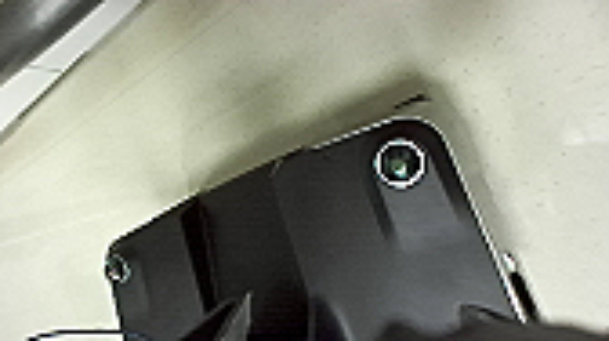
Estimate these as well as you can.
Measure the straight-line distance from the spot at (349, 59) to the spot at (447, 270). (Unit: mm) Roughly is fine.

About 462 mm.

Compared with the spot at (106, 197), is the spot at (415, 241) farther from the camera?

No.

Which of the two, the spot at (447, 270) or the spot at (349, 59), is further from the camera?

The spot at (349, 59).

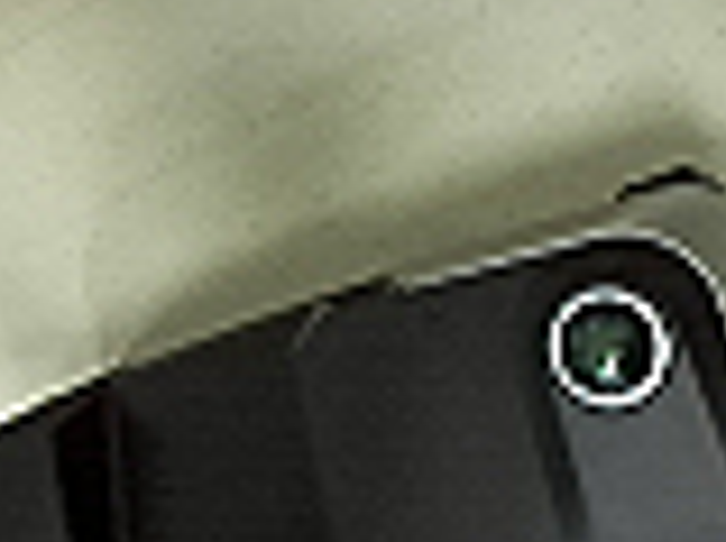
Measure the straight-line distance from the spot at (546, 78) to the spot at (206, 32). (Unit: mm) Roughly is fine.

About 341 mm.

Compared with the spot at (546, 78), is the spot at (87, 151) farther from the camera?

Yes.

